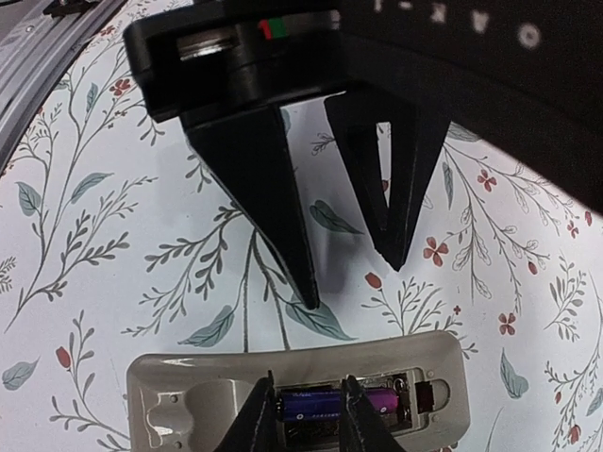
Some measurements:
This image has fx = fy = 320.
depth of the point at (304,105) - 0.178 meters
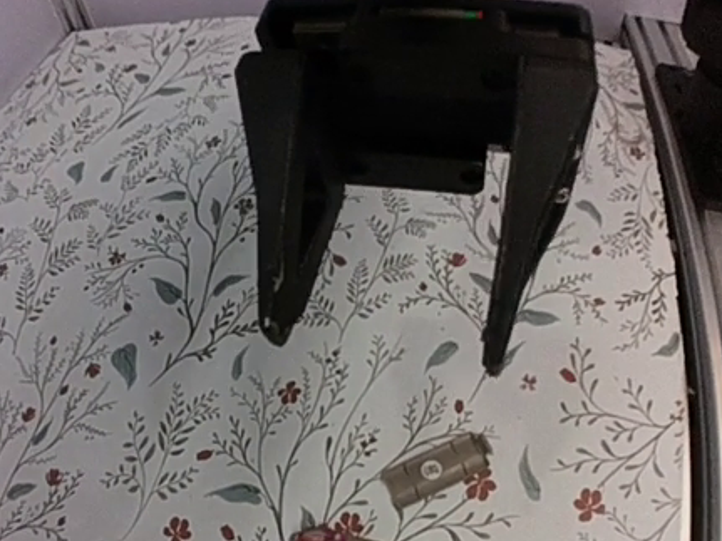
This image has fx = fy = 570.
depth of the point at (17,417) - 0.328 meters
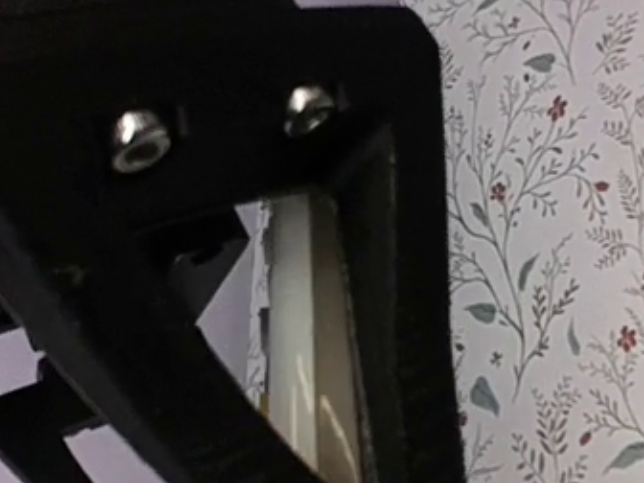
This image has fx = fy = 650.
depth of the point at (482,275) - 0.459 meters
